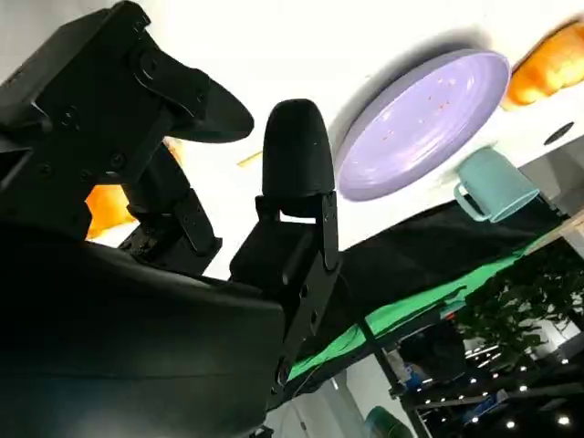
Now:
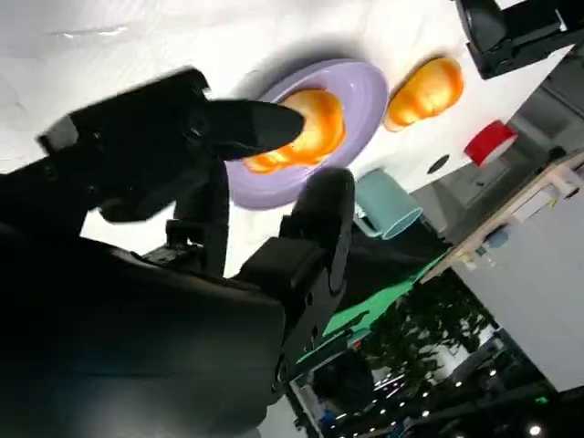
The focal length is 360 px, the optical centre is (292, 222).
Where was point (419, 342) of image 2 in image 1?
[518, 315]
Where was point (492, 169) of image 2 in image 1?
out of view
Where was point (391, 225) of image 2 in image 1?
[502, 209]
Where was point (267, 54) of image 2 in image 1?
[383, 59]
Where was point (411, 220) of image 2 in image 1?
[526, 201]
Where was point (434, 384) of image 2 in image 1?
[535, 359]
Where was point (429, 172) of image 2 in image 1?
[547, 142]
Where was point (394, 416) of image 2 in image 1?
[486, 387]
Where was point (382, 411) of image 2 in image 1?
[473, 381]
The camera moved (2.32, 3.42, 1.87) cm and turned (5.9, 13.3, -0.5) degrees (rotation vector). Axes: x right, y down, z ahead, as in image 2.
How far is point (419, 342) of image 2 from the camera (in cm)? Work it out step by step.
Same point in image 1: (518, 315)
Lens distortion: small
Corrected for the turn = (518, 315) rotated by (-5.9, -13.3, 0.5) degrees = (419, 345)
Shift in y = 345 − 342 = 3 px, too small to triangulate
Estimated depth ≈ 394.6 cm
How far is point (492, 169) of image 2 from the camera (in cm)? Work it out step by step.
Same point in image 1: out of view, so can't triangulate
Estimated depth ≈ 189.1 cm
